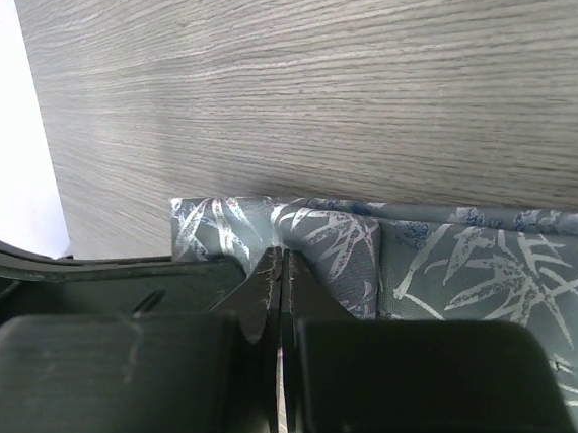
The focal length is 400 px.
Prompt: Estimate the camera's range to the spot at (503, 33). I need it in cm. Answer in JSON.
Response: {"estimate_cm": 9.8}

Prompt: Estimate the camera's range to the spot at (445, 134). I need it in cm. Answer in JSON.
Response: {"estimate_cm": 11.6}

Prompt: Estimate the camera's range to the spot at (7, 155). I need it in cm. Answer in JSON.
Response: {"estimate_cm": 49.4}

